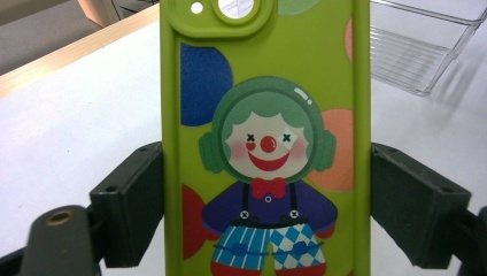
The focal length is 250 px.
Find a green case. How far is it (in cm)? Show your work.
Location: (265, 71)
Edges: (163, 138), (369, 138)
Apparent size = 369 − 163 = 206 px
True size ≈ 6.5 cm
Depth = focal length × true size / apparent size = 250 × 6.5 / 206 = 7.9 cm
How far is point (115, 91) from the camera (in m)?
0.278
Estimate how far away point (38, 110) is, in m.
0.265
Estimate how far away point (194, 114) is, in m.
0.078
